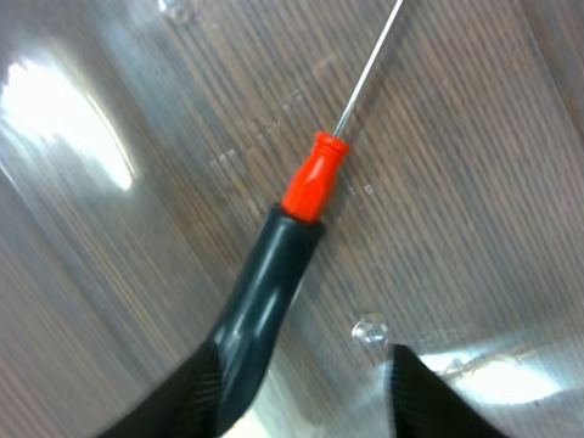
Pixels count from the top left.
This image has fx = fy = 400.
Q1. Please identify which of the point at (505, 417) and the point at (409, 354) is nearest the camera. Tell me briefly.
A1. Should be the point at (409, 354).

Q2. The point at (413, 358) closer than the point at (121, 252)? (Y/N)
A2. Y

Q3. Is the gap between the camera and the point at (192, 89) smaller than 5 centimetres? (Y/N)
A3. N

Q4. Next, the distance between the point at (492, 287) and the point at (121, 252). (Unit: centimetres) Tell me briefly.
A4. About 12.4 centimetres, straight-line.

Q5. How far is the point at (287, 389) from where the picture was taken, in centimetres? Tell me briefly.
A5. Around 14.3 centimetres.

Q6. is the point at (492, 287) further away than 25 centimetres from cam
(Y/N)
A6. N

